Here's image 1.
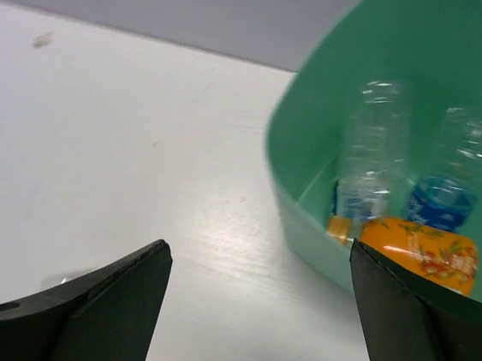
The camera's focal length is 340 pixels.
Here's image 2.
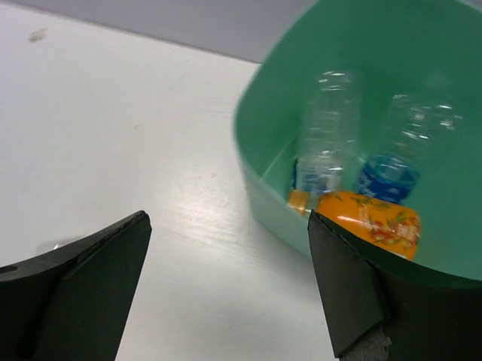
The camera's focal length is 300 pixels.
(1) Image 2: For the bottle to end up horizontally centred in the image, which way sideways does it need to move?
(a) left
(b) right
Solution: (a) left
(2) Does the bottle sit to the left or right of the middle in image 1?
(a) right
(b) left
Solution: (a) right
